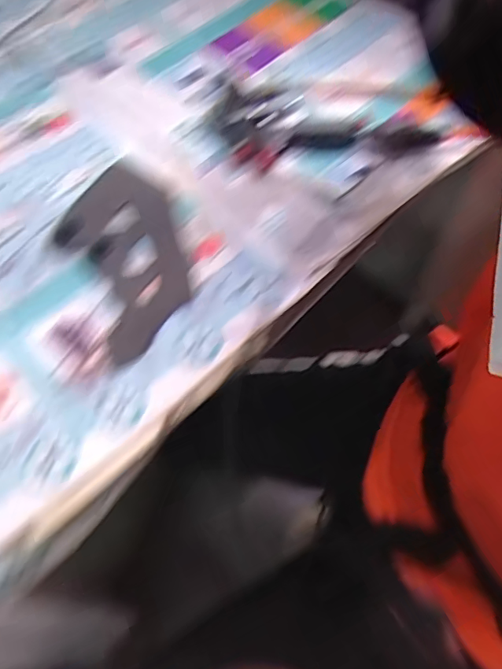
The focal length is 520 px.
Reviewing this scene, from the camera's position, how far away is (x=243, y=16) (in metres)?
0.666

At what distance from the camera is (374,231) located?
0.518 metres

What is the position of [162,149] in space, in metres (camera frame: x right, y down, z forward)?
(-0.095, -0.199, 0.561)

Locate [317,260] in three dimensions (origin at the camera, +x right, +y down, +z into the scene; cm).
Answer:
(6.2, -7.0, 48.8)

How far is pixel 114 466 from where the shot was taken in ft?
1.308

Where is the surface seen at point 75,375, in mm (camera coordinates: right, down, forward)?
(-147, 35, 437)

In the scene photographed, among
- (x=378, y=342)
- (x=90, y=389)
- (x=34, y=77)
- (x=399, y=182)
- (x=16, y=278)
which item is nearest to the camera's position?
(x=90, y=389)

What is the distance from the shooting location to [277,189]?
0.535 meters

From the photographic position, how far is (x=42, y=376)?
0.436 meters

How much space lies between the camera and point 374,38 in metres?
0.649

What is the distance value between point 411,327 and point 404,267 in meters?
0.167

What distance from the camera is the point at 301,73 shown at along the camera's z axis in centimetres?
62.1

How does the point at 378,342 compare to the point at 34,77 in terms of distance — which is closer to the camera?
the point at 34,77

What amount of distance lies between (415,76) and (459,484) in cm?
45.9

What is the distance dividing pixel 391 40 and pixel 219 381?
49.5cm

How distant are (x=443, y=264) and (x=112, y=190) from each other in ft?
2.782

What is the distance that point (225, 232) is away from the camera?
505 millimetres

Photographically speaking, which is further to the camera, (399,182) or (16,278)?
(399,182)

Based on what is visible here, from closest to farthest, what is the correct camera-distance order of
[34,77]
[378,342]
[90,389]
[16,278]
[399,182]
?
[90,389], [16,278], [399,182], [34,77], [378,342]

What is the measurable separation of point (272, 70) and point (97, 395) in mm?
441

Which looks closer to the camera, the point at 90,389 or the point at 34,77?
the point at 90,389

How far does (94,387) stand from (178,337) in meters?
0.081

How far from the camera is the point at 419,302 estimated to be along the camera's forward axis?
121.8 cm
